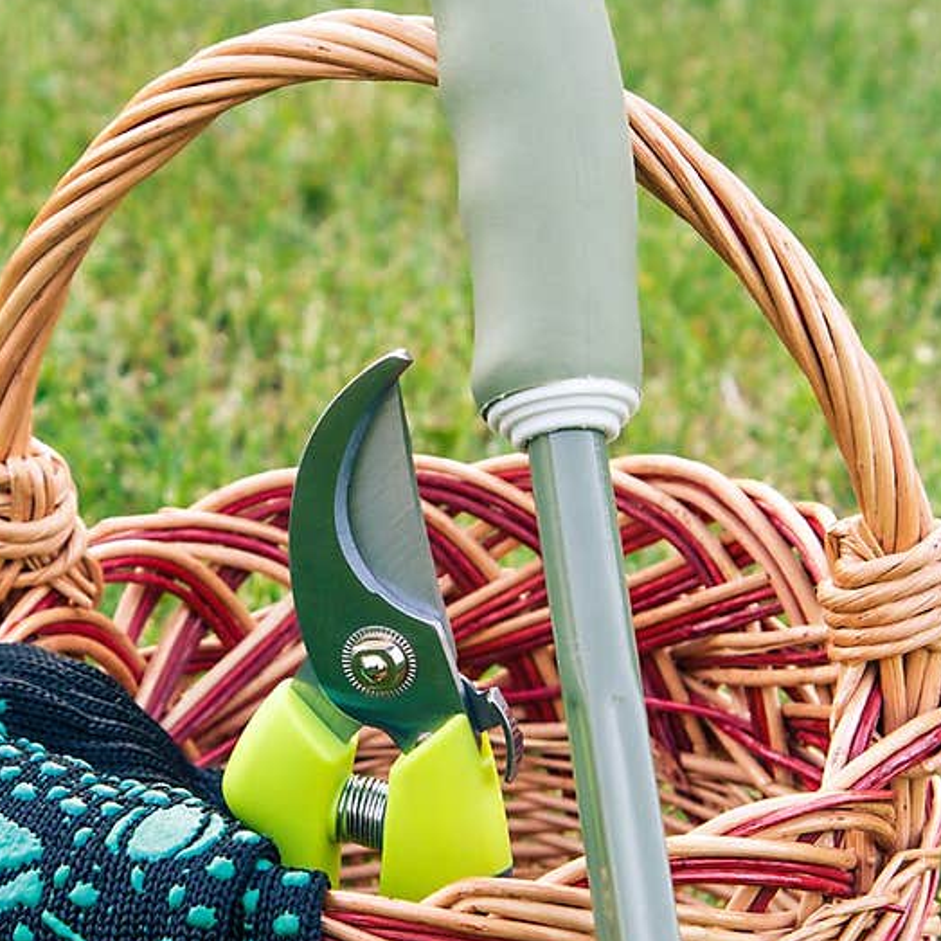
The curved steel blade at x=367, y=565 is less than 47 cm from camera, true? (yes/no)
No.
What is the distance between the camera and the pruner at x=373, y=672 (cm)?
75.7 cm.
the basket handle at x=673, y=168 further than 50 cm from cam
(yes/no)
Yes.
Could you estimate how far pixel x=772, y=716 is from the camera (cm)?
86.8 cm.
